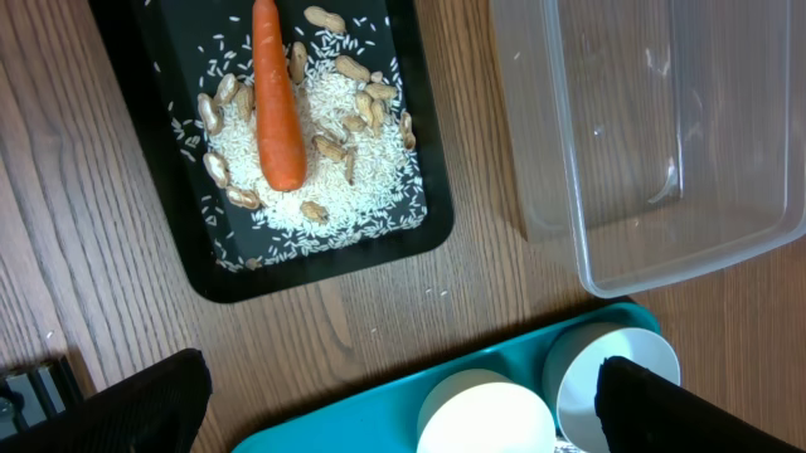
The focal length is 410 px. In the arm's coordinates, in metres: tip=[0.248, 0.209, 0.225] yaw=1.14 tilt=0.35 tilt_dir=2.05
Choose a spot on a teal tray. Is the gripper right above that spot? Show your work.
Teal tray: at (368, 423)
Where the gripper would land: (337, 218)
Error right in the picture: about 0.022 m
Error up in the picture: about -0.181 m
Picture right, in the arm's axes = (cos(yaw), sin(yaw)) = (cos(1.14), sin(1.14)) = (0.418, 0.909)
Picture up, in the arm's axes = (-sin(yaw), cos(yaw)) = (-0.909, 0.418)
Move = error right * picture right + error up * picture up = 0.022 * (0.418, 0.909) + (-0.181) * (-0.909, 0.418) = (0.174, -0.056) m
New position = tip + move = (0.248, 0.209) + (0.174, -0.056) = (0.422, 0.153) m
Length of the move = sqrt(0.174^2 + (-0.056)^2) = 0.183 m
Lined up (within 0.02 m)? 0.183 >= 0.02, so no
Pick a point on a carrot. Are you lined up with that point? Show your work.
Carrot: at (281, 144)
Where the gripper would land: (337, 218)
Error right in the picture: about -0.038 m
Error up in the picture: about 0.055 m
Picture right, in the arm's axes = (cos(yaw), sin(yaw)) = (cos(1.14), sin(1.14)) = (0.418, 0.909)
Picture up, in the arm's axes = (-sin(yaw), cos(yaw)) = (-0.909, 0.418)
Move = error right * picture right + error up * picture up = -0.038 * (0.418, 0.909) + 0.055 * (-0.909, 0.418) = (-0.066, -0.012) m
New position = tip + move = (0.248, 0.209) + (-0.066, -0.012) = (0.182, 0.197) m
Length of the move = sqrt((-0.066)^2 + (-0.012)^2) = 0.067 m
Lined up (within 0.02 m)? 0.067 >= 0.02, so no
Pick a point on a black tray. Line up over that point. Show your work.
Black tray: at (135, 25)
Where the gripper would land: (337, 218)
Error right in the picture: about -0.129 m
Error up in the picture: about 0.130 m
Picture right, in the arm's axes = (cos(yaw), sin(yaw)) = (cos(1.14), sin(1.14)) = (0.418, 0.909)
Picture up, in the arm's axes = (-sin(yaw), cos(yaw)) = (-0.909, 0.418)
Move = error right * picture right + error up * picture up = -0.129 * (0.418, 0.909) + 0.130 * (-0.909, 0.418) = (-0.172, -0.063) m
New position = tip + move = (0.248, 0.209) + (-0.172, -0.063) = (0.076, 0.146) m
Length of the move = sqrt((-0.172)^2 + (-0.063)^2) = 0.183 m
Already lined up (within 0.02 m)? 0.183 >= 0.02, so no
